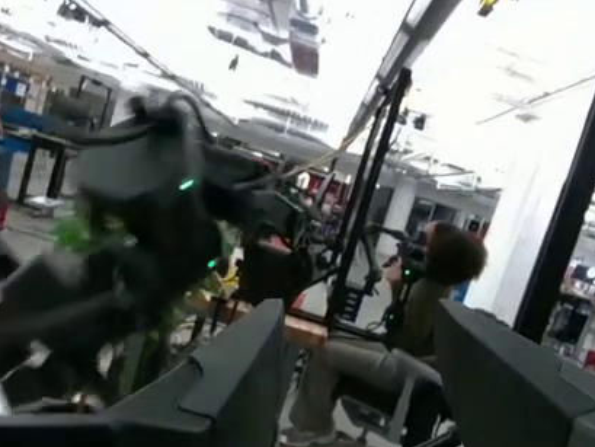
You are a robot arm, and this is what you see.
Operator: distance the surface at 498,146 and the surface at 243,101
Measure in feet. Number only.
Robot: 9
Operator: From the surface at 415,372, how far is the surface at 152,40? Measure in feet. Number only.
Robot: 16
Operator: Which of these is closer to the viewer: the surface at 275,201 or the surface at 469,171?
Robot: surface at 275,201
